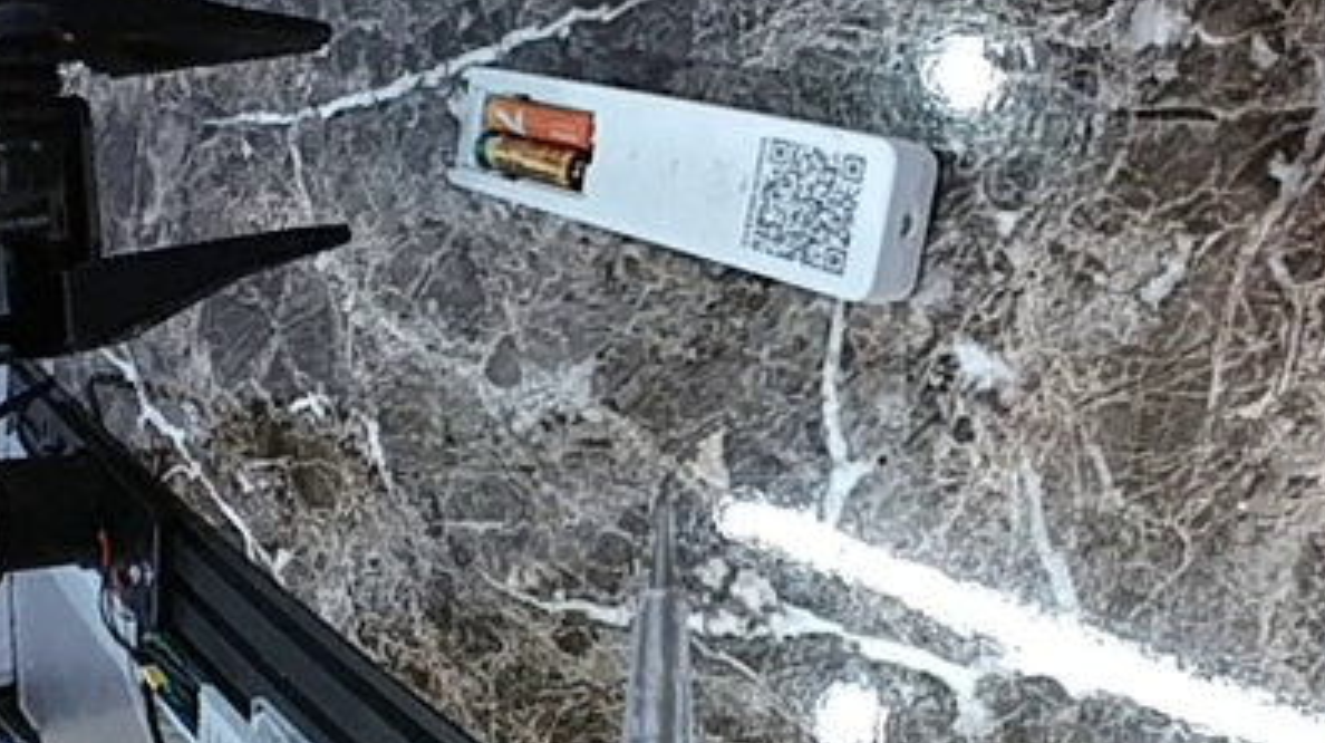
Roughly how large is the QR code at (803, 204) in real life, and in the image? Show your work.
Actual span ≈ 2.4 cm
Endpoints: (793, 258), (815, 150)
Span in pixels = √((815 - 793)² + (258 - 150)²) = 110 px
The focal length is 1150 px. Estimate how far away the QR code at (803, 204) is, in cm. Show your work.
Depth = focal length · actual span / span in pixels = 1150 · 2.4 / 110 = 25.1 cm
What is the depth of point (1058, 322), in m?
0.227
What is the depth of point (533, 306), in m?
0.337
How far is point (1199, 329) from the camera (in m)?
0.205
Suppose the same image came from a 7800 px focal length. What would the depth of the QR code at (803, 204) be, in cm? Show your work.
Depth = focal length · actual span / span in pixels = 7800 · 2.4 / 110 = 170.2 cm
